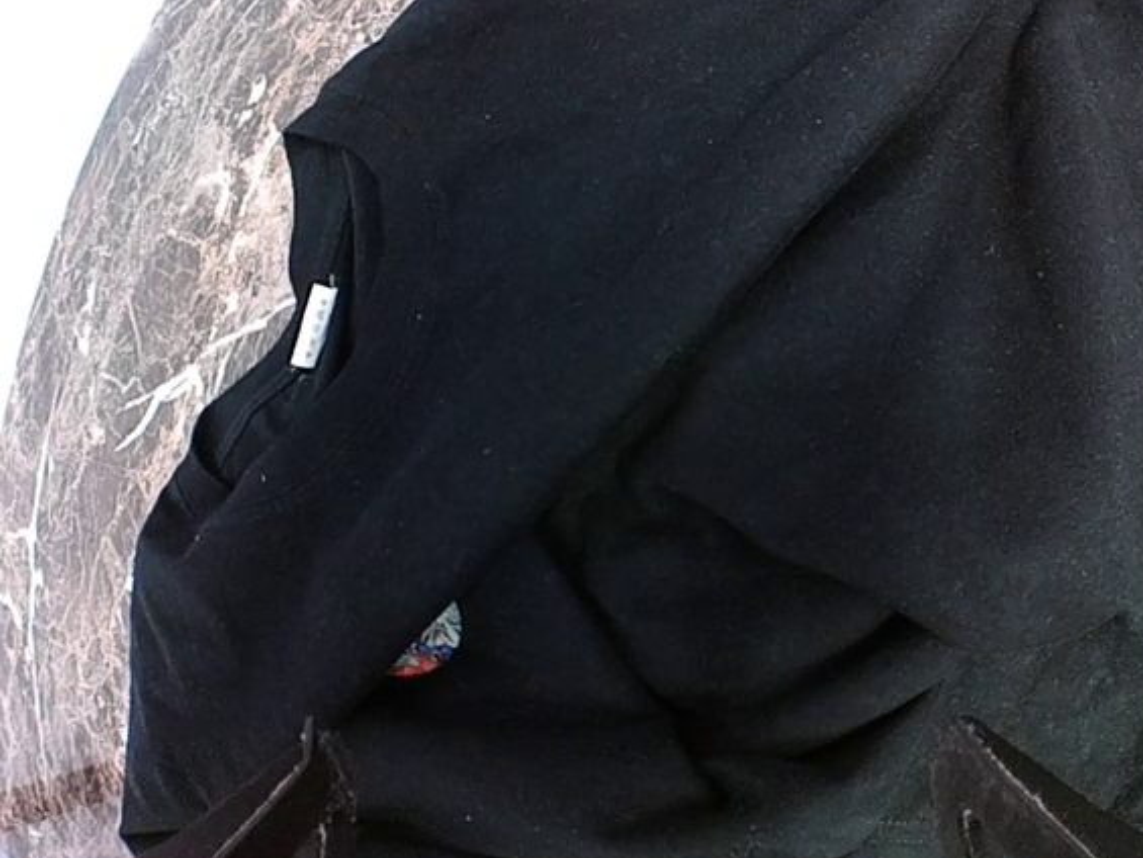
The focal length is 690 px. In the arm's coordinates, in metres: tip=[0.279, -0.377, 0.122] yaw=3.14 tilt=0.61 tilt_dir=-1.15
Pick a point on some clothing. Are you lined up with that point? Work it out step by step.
Clothing: pixel (806, 361)
Spot straight below the gripper: (730, 656)
Offset right in the image ≈ 0.022 m
Offset up in the image ≈ 0.073 m
Image right, in the arm's axes = (cos(yaw), sin(yaw)) = (cos(3.14), sin(3.14)) = (-1.000, 0.002)
Image up, in the arm's axes = (-sin(yaw), cos(yaw)) = (-0.002, -1.000)
Move = offset right × image right + offset up × image up = 0.022 × (-1.000, 0.002) + 0.073 × (-0.002, -1.000) = (-0.022, -0.073) m
New position = tip + move = (0.279, -0.377) + (-0.022, -0.073) = (0.257, -0.450) m
Distance to move = √((-0.022)² + (-0.073)²) = 0.076 m
Lined up (within 0.02 m)? 0.076 ≥ 0.02, so no
